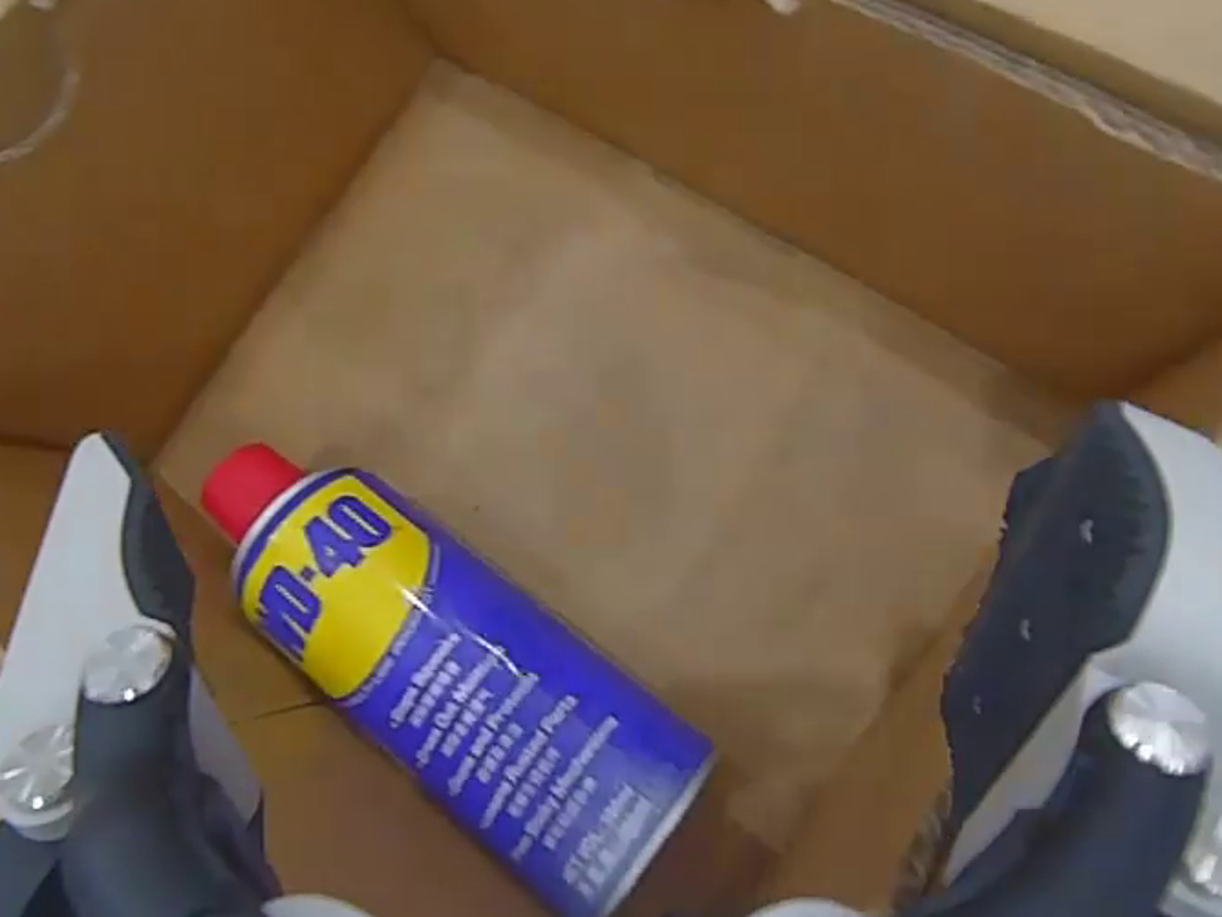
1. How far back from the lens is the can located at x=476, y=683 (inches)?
Roughly 10.0 inches.
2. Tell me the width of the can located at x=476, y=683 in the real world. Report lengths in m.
That'd be about 0.063 meters.
